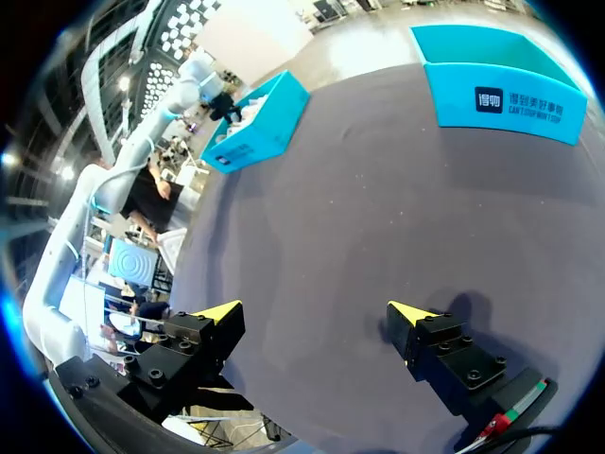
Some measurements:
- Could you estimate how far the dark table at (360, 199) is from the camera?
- Around 344 millimetres
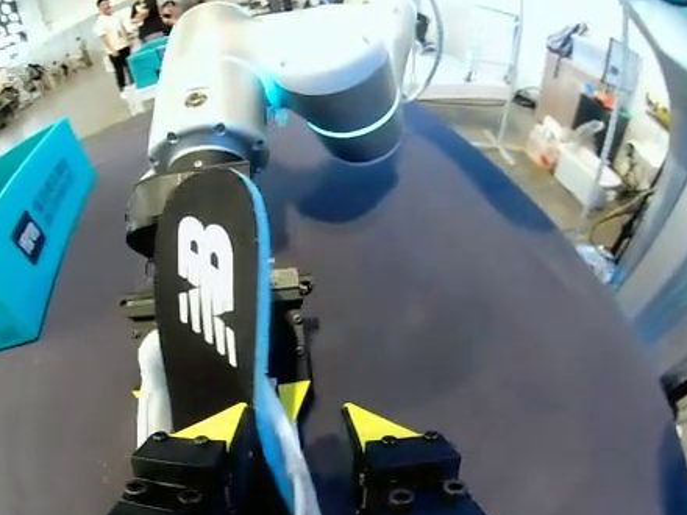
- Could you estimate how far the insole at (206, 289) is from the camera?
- Around 124 millimetres
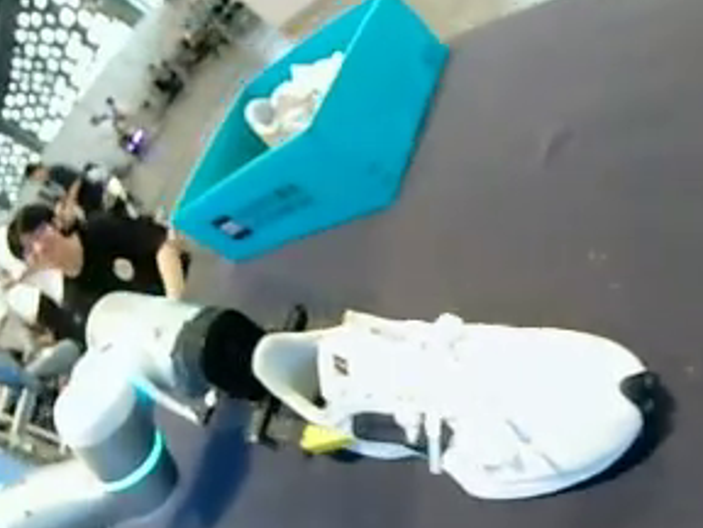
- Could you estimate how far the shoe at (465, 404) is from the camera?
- Around 286 millimetres
